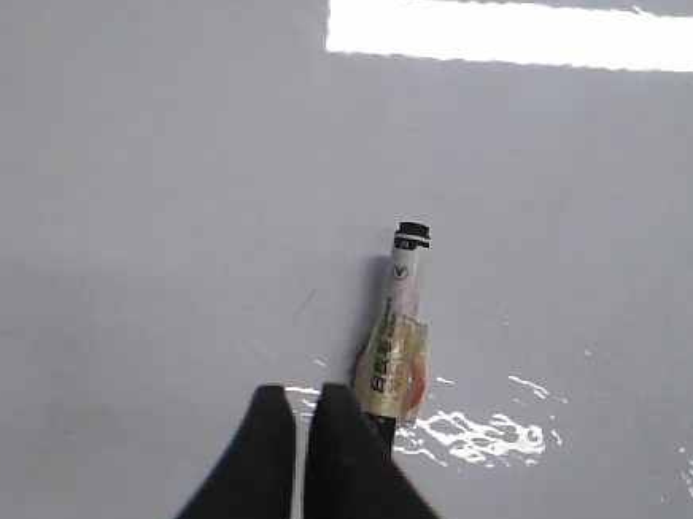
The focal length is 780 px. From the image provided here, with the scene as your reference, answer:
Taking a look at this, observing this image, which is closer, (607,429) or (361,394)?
(361,394)

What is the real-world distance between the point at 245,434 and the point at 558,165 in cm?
30.5

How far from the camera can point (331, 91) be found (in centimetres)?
36.1

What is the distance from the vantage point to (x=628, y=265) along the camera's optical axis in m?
0.37

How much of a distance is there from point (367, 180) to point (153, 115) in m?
0.10

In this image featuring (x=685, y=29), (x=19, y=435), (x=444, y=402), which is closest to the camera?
(x=19, y=435)

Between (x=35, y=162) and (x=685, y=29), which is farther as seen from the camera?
(x=685, y=29)

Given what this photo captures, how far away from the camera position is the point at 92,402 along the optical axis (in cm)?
32.7

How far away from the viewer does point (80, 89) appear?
345 mm

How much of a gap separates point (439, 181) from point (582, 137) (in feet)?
0.24

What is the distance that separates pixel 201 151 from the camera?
349 millimetres

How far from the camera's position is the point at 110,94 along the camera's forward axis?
34.6 centimetres

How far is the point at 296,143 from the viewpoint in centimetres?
35.5

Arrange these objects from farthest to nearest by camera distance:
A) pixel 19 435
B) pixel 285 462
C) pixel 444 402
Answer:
pixel 444 402 > pixel 19 435 > pixel 285 462

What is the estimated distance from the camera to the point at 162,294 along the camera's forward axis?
338mm

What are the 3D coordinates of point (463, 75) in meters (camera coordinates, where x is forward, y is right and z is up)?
(0.371, 0.055, 0.087)

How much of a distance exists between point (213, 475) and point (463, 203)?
0.944 feet

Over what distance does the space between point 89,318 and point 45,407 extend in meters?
0.04

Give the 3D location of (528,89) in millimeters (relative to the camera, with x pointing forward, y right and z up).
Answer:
(374, 86, 81)

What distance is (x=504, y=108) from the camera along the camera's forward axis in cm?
37.1

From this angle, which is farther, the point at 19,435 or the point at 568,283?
the point at 568,283

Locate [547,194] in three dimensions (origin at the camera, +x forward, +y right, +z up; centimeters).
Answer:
(36.8, 9.3, 3.0)
